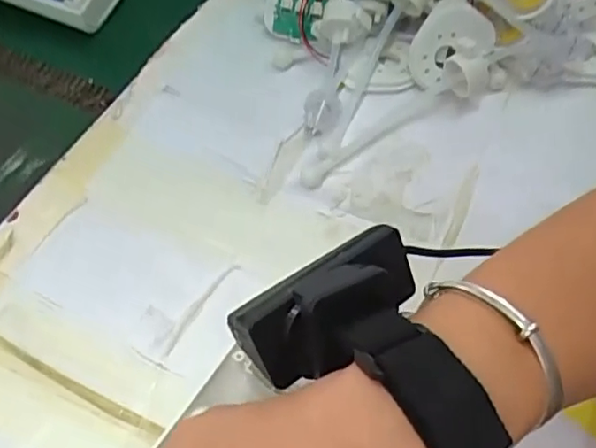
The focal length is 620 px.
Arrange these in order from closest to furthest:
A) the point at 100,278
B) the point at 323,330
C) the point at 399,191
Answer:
the point at 323,330 < the point at 100,278 < the point at 399,191

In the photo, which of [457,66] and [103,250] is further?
[457,66]

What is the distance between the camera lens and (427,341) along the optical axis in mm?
189

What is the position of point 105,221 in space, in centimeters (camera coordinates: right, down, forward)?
(-10.8, -0.1, 34.9)

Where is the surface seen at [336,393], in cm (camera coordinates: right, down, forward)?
(1.2, 5.2, 18.7)

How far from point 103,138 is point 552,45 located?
299 mm

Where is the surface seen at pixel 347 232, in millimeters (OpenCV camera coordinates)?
(28, 5, 353)

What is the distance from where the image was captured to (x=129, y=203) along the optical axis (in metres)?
0.36

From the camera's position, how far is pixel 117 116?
395mm

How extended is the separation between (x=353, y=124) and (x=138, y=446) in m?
0.23

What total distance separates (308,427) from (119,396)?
0.494ft

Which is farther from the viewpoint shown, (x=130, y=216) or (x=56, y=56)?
(x=56, y=56)

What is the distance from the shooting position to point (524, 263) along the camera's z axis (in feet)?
0.75

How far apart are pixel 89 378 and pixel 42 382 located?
0.02 m

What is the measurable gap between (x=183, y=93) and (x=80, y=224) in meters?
0.11

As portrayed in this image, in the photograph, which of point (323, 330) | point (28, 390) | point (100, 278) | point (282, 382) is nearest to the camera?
point (323, 330)

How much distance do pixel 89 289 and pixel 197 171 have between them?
0.09 meters

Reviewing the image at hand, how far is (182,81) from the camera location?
0.41m

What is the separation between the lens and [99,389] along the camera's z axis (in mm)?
301

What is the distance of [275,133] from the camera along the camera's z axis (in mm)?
409

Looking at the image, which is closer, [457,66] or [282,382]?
[282,382]

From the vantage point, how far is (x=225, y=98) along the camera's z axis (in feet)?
1.35

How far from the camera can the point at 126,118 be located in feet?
1.29
